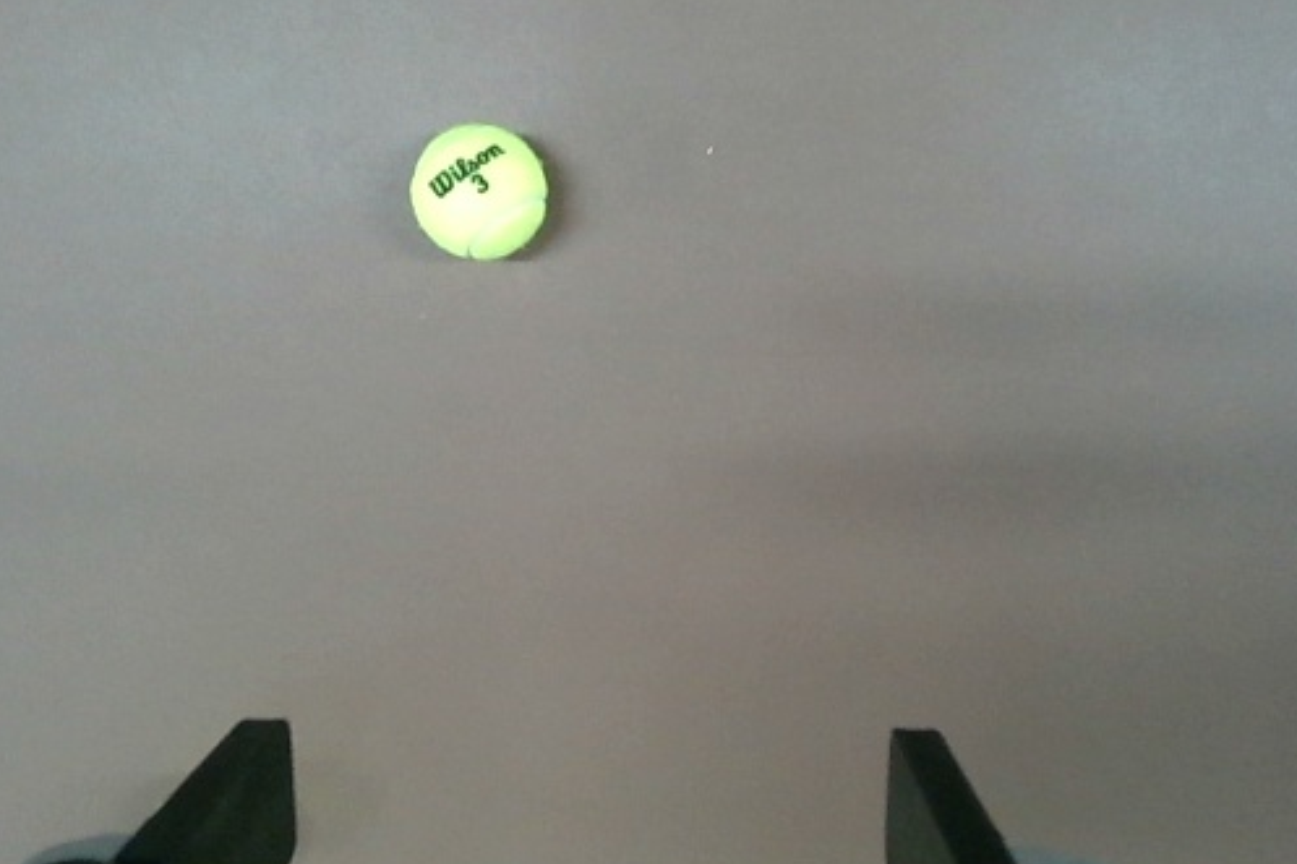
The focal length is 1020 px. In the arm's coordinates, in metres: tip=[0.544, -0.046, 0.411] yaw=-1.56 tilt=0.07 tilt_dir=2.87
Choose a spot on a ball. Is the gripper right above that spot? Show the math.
Ball: at (481, 184)
Where the gripper would land: (652, 397)
Offset right in the picture ≈ -0.080 m
Offset up in the picture ≈ 0.117 m
Picture right, in the arm's axes = (cos(yaw), sin(yaw)) = (cos(-1.56), sin(-1.56)) = (0.011, -1.000)
Picture up, in the arm's axes = (-sin(yaw), cos(yaw)) = (1.000, 0.011)
Move = offset right × picture right + offset up × picture up = -0.080 × (0.011, -1.000) + 0.117 × (1.000, 0.011) = (0.116, 0.081) m
Target = tip + move = (0.544, -0.046) + (0.116, 0.081) = (0.660, 0.035) m
Distance to move = √(0.116² + 0.081²) = 0.141 m
Lined up (within 0.02 m)? 0.141 ≥ 0.02, so no
